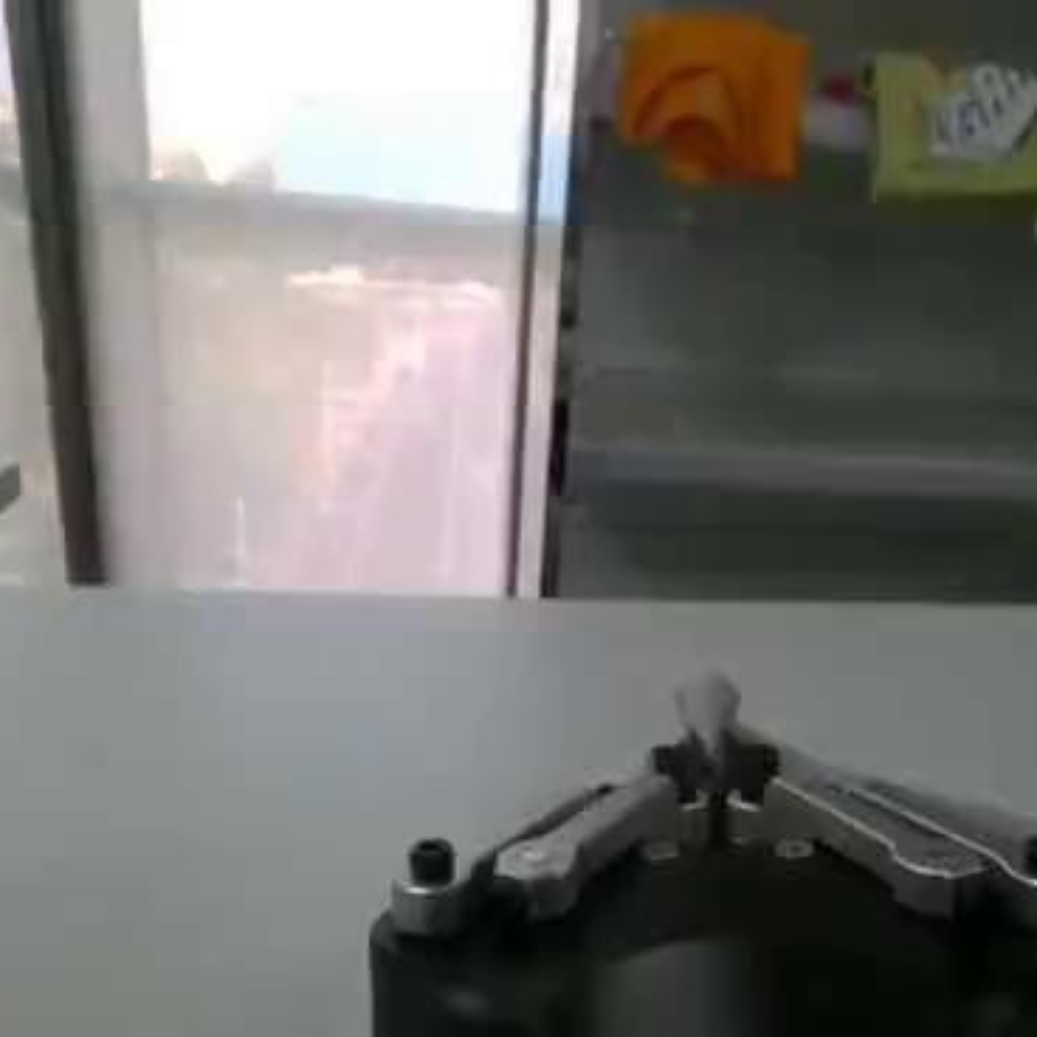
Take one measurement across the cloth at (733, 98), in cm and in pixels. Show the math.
True size ≈ 17.9 cm
Edge pixels: (621, 98), (801, 98)
Size in pixels = 801 - 621 = 180 px
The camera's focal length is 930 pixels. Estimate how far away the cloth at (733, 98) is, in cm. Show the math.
Distance = focal length * true size / size in pixels = 930 * 17.9 / 180 = 92.5 cm
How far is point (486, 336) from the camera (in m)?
1.49
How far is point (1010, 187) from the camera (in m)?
0.97
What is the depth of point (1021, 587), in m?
1.55
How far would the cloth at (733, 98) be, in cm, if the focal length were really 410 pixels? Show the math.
Distance = focal length * true size / size in pixels = 410 * 17.9 / 180 = 40.8 cm
